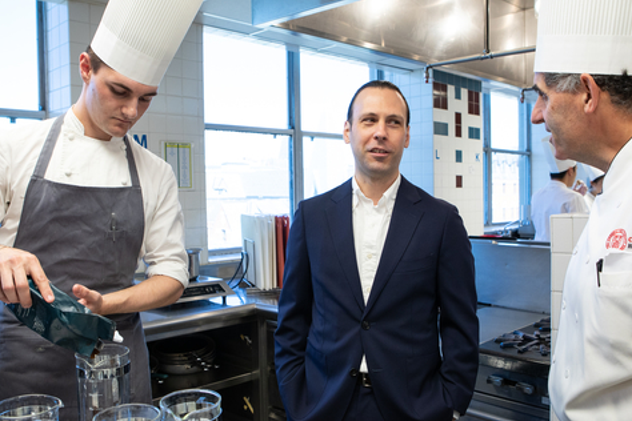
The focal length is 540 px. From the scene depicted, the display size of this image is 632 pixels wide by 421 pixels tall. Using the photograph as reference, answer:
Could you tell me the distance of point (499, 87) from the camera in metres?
3.01

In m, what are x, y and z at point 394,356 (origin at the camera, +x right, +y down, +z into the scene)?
(0.22, 0.42, 1.51)

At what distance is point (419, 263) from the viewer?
1.57 m

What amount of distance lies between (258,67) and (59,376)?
139 inches

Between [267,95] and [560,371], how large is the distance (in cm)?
380

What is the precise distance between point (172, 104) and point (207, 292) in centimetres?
135

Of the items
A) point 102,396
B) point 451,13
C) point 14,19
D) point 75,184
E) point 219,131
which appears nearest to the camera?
point 102,396

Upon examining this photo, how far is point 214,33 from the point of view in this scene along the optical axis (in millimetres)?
4028

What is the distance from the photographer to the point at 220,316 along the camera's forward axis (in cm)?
280

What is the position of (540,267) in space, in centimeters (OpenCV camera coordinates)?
(113, 29, 268)

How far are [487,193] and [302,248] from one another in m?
5.79

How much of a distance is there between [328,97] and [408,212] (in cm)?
362

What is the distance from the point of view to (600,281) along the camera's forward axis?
1.05 m

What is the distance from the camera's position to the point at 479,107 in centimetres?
585

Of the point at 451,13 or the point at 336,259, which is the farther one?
the point at 451,13

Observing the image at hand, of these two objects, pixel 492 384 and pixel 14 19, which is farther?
pixel 14 19

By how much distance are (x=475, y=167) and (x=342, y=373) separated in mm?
4687

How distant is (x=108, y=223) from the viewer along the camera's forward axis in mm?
1549

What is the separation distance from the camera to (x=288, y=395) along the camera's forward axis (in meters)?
1.61

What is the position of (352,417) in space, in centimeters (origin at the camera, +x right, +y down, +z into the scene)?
(10, 59, 152)

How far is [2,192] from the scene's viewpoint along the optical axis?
57.9 inches

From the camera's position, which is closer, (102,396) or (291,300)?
(102,396)

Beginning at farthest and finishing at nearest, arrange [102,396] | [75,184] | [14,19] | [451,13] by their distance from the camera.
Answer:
[14,19] → [451,13] → [75,184] → [102,396]
